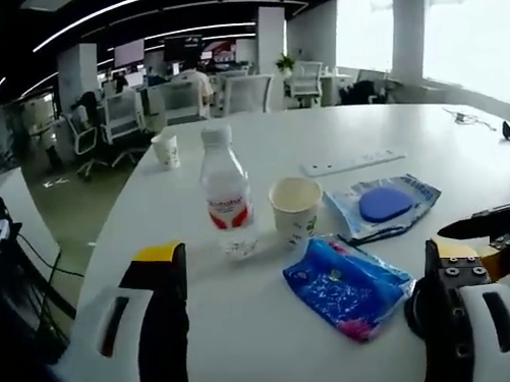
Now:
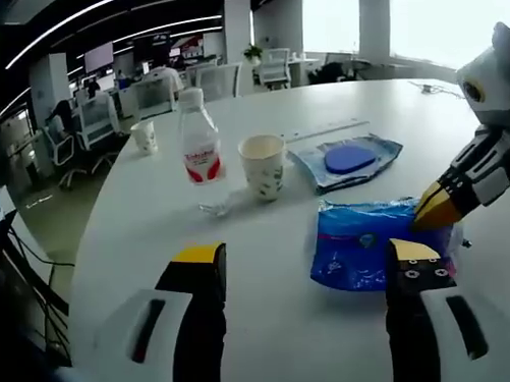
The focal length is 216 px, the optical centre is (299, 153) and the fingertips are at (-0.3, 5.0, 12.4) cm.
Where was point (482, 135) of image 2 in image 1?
out of view
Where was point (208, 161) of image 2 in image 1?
[234, 210]
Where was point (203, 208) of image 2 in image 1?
[225, 249]
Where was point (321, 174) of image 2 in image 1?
[355, 223]
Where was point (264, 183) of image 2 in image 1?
[295, 235]
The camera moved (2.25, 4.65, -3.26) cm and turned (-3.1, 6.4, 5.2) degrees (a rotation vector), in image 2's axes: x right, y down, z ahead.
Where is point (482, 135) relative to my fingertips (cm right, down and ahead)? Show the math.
In image 1: out of view, so can't triangulate
Depth by eye ≈ 15.5 cm
Right of the camera ≈ 18.0 cm
Down from the camera ≈ -1.7 cm
Offset = (right, down, depth) - fingertips = (18.0, -1.7, 15.5) - (-0.3, 5.0, 12.4) = (18.3, -6.7, 3.1) cm
Is that point where the fingertips would close? no
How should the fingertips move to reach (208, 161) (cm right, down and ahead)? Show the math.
In image 1: (234, 210)
Lens distortion: small
Corrected for the turn = (234, 210) rotated by (3.1, -6.4, -5.2) degrees = (213, 207)
Parallax in y = 207 - 161 = 46 px
Pixels from centre = 207 - 153 = 54 px
Depth = (focal length × move down - pixels from centre × move ahead) / parallax = (216 × 4.65 - 54 × (-3.26)) / 46 = (1004.4 - (-176.04)) / 46 = 1180.44 / 46 = 25.7 cm
Right of the camera ≈ -11.6 cm
Down from the camera ≈ 1.0 cm
Offset = (right, down, depth) - fingertips = (-11.6, 1.0, 25.7) - (-0.3, 5.0, 12.4) = (-11.3, -4.0, 13.3) cm
Is that point where the fingertips would close? no
